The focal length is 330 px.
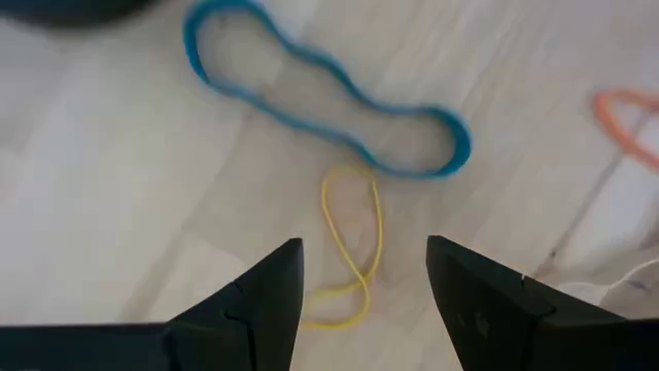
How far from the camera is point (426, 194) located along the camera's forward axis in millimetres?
184

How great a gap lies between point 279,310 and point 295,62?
133mm

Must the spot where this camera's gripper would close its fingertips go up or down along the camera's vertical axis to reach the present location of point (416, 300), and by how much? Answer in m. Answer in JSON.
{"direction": "down", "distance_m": 0.045}

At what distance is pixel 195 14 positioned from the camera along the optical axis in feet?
0.535

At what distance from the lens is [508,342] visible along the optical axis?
0.065 m

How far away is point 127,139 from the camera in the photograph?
0.556 feet

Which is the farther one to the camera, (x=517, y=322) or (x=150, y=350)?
(x=517, y=322)

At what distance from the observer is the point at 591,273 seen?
0.197m

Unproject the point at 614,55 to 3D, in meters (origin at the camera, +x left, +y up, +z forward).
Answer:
(-0.155, 0.073, 0.181)

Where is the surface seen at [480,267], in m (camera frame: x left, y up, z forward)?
(-0.036, -0.019, 0.080)

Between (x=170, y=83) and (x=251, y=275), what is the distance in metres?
0.132

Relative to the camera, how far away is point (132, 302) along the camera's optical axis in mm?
180

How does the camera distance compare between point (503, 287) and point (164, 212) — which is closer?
point (503, 287)

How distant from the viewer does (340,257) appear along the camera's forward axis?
7.28 inches

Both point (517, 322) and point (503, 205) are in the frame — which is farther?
point (503, 205)

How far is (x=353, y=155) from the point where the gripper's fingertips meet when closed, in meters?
0.078

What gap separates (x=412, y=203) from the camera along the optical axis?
0.184 meters

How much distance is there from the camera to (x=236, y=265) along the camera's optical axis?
0.596 feet

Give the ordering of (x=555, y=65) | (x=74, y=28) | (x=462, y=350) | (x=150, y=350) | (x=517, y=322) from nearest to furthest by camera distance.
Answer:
(x=150, y=350)
(x=517, y=322)
(x=462, y=350)
(x=74, y=28)
(x=555, y=65)

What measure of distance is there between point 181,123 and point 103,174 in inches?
1.92

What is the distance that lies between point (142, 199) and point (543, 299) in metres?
0.179

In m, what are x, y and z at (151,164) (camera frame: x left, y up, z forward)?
(0.094, 0.013, 0.172)

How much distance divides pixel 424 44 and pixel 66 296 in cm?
23.3

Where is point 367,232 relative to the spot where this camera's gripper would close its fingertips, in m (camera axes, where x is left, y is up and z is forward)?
(-0.009, -0.005, 0.075)

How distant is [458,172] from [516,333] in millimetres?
131

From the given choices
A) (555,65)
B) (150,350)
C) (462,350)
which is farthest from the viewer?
(555,65)

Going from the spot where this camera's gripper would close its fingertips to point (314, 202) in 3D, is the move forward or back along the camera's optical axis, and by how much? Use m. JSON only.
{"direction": "forward", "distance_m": 0.071}
